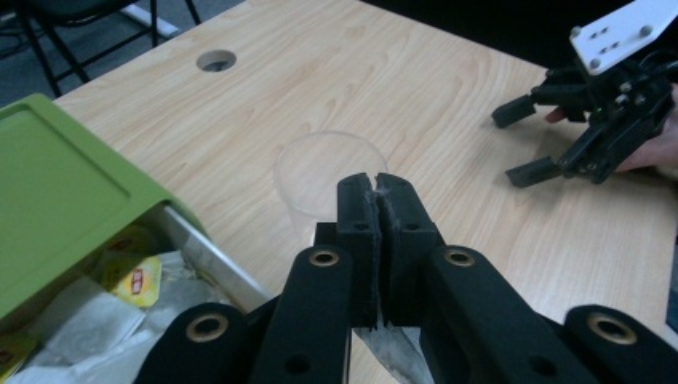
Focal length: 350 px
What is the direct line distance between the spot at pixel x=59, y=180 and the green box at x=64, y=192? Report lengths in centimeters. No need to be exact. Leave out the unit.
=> 1
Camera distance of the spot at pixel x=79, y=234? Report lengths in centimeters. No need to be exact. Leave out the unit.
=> 15
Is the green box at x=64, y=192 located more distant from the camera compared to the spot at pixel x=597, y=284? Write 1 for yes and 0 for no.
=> 0
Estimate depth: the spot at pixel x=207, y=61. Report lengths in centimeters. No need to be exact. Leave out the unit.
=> 46
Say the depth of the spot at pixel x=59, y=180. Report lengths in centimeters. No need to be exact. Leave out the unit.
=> 17
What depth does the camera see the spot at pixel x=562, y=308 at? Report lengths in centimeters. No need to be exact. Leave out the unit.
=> 26
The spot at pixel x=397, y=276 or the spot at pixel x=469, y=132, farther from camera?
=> spot at pixel x=469, y=132
